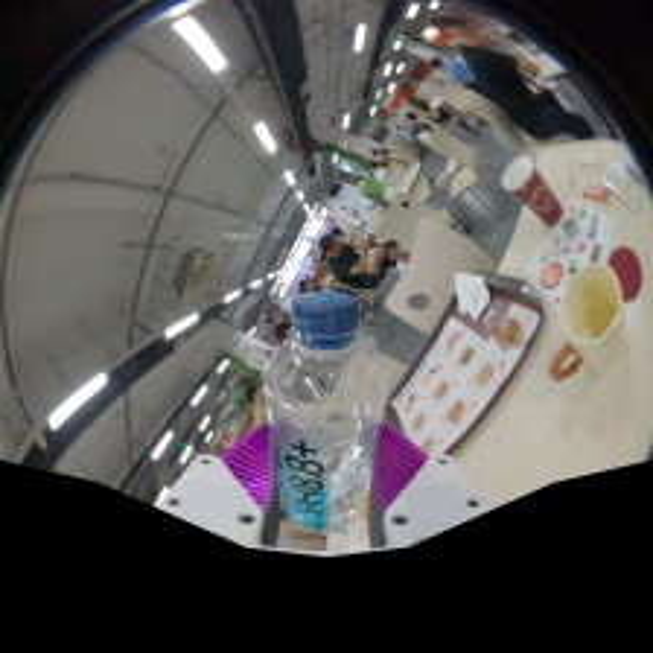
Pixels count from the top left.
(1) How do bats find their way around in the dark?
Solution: Many bats use echolocation, making high-pitched sounds and listening for the echoes.
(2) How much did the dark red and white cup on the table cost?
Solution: I can't tell its price from the photo.
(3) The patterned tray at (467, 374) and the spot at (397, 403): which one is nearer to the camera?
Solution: patterned tray at (467, 374)
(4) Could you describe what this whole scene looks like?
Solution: A gripper with purple ribbed fingers is in the foreground of what looks like a busy indoor eating area, seen through a wide, tilted fisheye view. A pale table on the right holds cups, a tray with a printed liner and some scattered items. People sit in the background, and rows of bright lights run along the grey ceiling.
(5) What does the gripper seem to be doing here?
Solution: Grasping a plastic water bottle.
